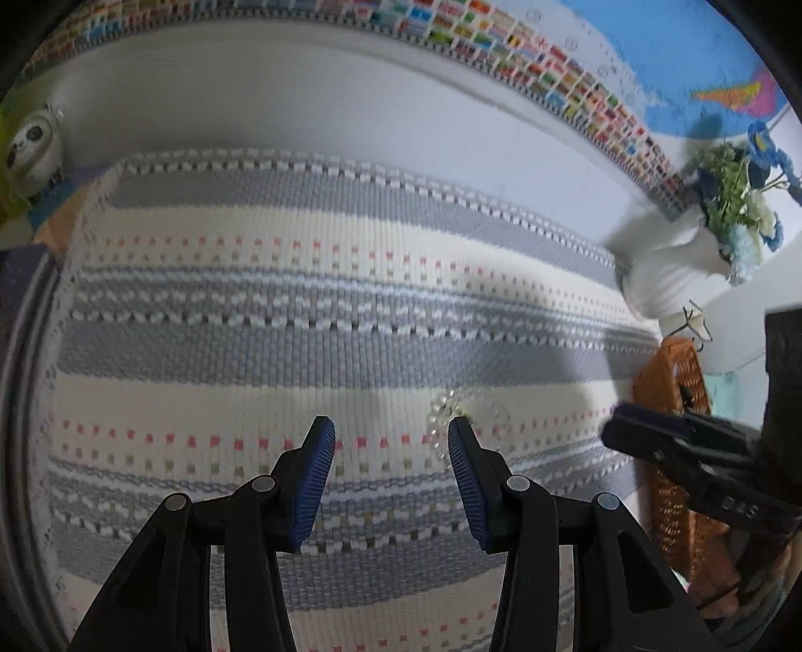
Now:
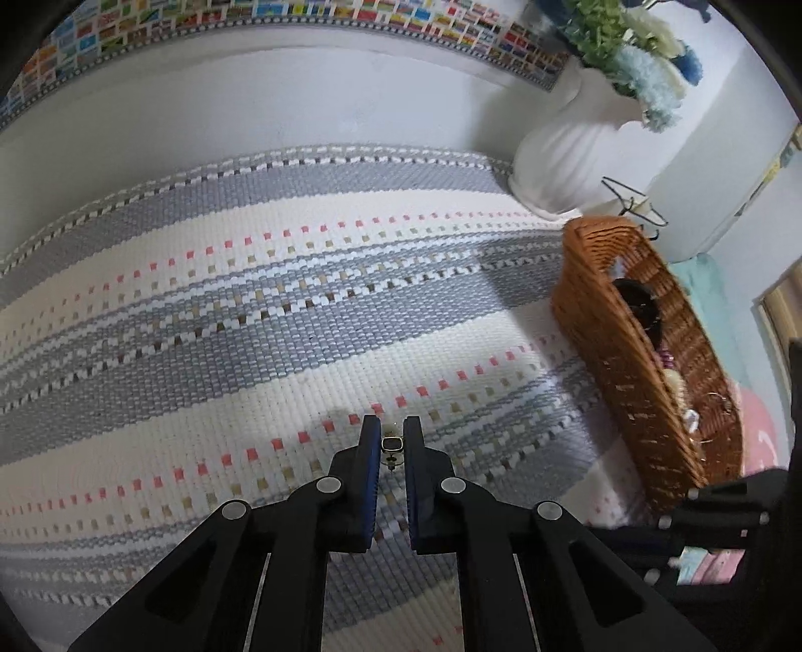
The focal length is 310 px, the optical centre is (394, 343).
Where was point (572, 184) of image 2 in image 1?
[666, 304]
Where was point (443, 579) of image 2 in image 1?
hidden
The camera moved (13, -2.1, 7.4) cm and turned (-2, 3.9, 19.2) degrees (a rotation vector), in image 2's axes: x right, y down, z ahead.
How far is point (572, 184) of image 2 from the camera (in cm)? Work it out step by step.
Same point in image 1: (666, 304)
Lens distortion: too large to triangulate
Depth ≈ 23.2 cm
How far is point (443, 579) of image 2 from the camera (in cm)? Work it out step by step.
Same point in image 1: hidden, so can't triangulate
Depth ≈ 11.5 cm
